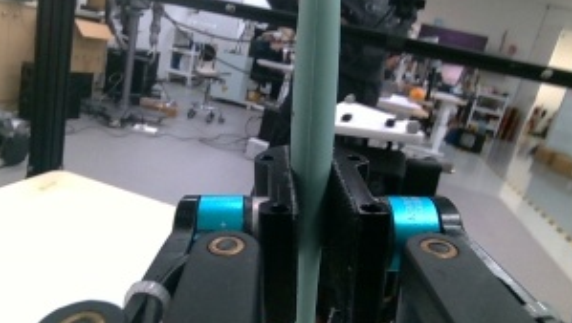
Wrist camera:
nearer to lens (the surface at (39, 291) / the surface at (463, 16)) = surface at (39, 291)
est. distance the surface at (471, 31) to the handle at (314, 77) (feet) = 22
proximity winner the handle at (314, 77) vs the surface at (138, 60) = handle at (314, 77)
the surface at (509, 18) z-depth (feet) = 19
